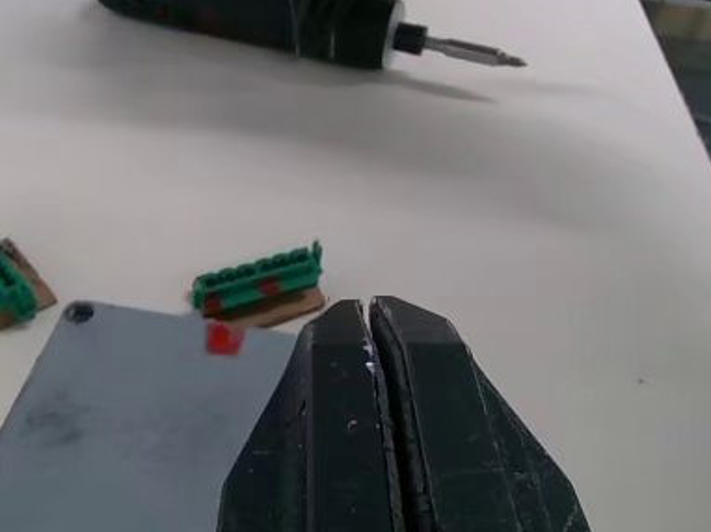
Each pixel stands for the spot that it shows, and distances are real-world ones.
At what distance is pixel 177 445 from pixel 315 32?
0.797 ft

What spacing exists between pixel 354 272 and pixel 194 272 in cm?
5.9

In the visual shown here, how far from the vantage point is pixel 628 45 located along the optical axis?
423 millimetres

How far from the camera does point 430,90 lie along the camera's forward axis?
1.198 ft

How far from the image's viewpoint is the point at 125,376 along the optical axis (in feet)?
0.553

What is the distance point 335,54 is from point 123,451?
0.254 m

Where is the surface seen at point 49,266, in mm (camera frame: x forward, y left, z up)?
(258, 111, 0)

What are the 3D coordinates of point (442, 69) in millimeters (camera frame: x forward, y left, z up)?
(380, -44, 101)

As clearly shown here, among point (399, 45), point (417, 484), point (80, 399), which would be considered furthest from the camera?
point (399, 45)

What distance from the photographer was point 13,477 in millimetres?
147

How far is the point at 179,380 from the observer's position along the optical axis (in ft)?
0.557

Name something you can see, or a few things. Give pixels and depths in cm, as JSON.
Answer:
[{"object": "lid", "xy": [123, 454], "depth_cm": 15.4}]

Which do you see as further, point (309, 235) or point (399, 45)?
point (399, 45)

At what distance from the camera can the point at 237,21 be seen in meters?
0.360

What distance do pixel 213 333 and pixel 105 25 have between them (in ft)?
0.879

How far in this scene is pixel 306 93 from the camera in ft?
1.149

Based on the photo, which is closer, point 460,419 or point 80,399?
point 460,419

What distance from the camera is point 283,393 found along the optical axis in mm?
74
